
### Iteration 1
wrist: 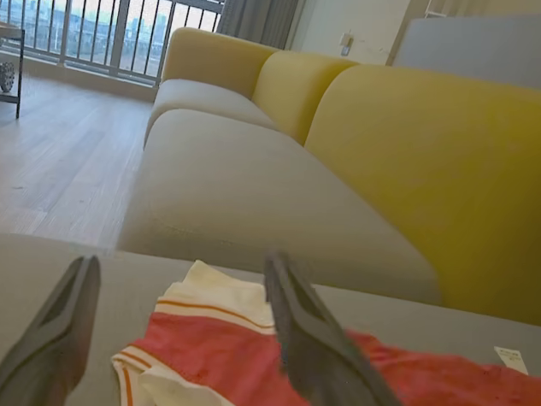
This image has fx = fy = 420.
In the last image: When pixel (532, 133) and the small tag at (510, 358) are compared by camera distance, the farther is pixel (532, 133).
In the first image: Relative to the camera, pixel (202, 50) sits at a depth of 264.5 cm.

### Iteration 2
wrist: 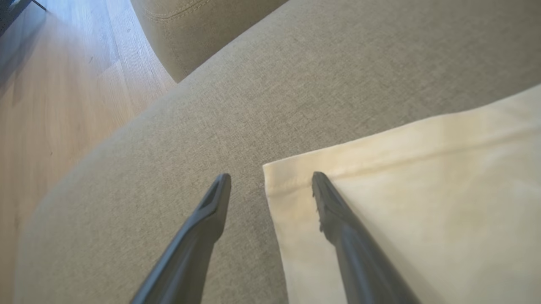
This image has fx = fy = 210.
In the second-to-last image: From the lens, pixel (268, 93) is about 236.4 cm away.
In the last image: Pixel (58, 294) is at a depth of 15.7 cm.

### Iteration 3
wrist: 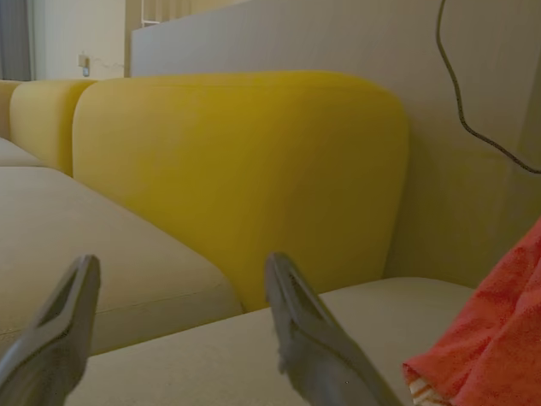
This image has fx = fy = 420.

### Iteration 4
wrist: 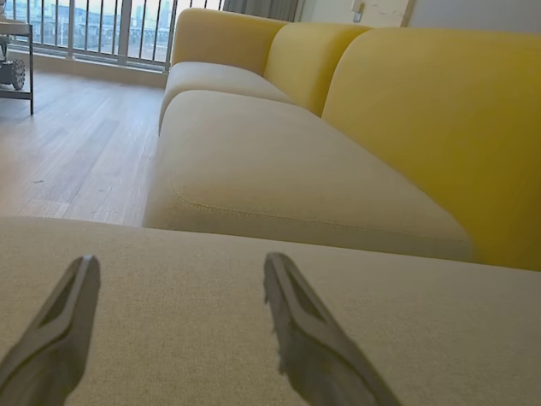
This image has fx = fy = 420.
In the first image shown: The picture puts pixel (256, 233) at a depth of 72.0 cm.
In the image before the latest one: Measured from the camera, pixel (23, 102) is 189.3 cm away.
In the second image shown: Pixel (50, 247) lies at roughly 17.8 cm from the camera.
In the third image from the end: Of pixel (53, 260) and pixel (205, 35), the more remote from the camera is pixel (205, 35).
